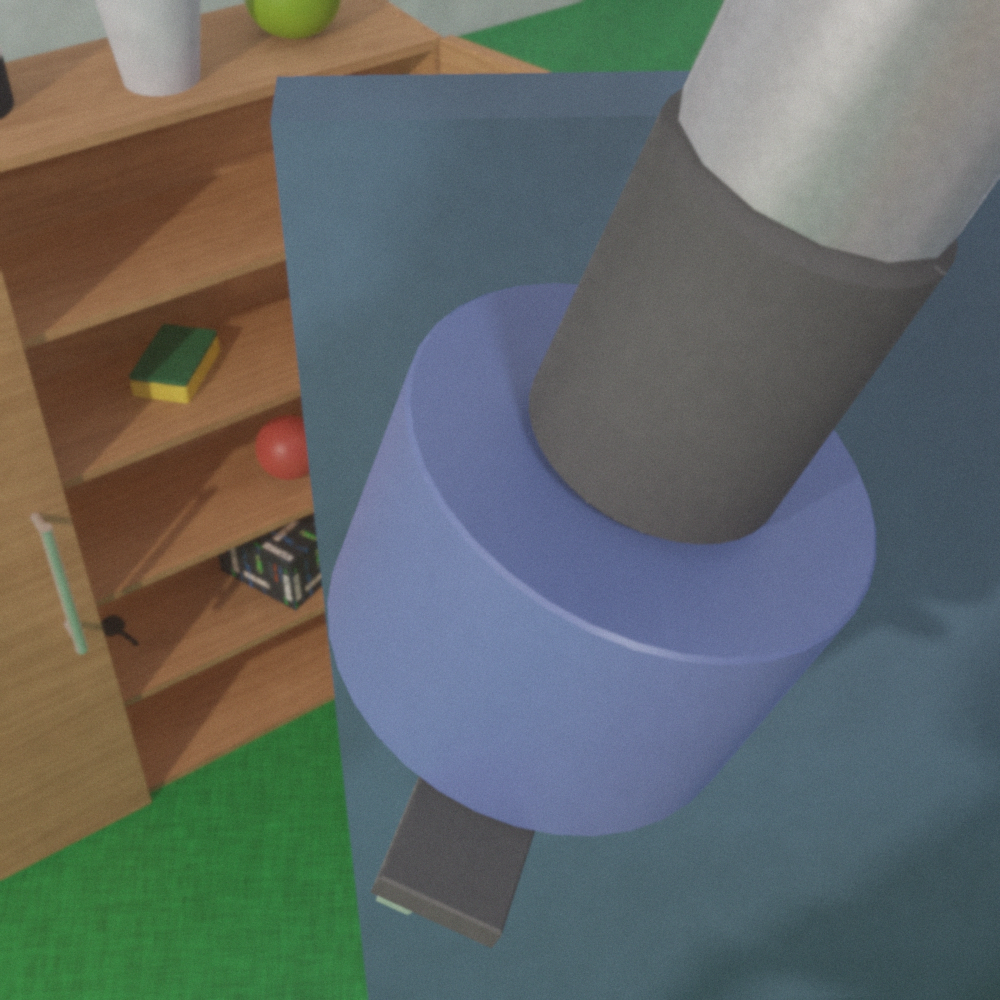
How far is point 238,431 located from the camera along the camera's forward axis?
147.1cm

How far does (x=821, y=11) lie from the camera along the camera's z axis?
0.481 feet

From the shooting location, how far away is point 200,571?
1.526 m

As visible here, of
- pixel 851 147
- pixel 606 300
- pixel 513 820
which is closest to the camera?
pixel 851 147

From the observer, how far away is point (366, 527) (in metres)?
0.219

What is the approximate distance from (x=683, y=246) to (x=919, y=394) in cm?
17.2

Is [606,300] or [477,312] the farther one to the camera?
[477,312]

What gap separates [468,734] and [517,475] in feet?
0.139

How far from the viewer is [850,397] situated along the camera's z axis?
0.606 ft

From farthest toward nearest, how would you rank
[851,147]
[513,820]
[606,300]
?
[513,820]
[606,300]
[851,147]

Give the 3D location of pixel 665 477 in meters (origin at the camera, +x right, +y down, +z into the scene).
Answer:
(0.023, -0.003, 0.189)

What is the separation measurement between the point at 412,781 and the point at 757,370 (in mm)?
271

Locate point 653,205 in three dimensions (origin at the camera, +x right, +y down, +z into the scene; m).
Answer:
(0.020, -0.038, 0.172)

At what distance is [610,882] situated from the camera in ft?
1.522

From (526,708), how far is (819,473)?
2.60 inches

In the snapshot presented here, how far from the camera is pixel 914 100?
0.481 ft

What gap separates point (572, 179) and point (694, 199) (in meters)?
0.115

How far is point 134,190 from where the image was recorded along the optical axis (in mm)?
1228

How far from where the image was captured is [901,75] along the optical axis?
0.478 ft

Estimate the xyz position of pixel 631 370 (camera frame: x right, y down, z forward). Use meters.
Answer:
(0.018, -0.018, 0.182)

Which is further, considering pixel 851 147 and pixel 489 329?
pixel 489 329

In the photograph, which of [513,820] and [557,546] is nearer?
[557,546]

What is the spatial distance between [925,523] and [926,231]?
0.667 ft
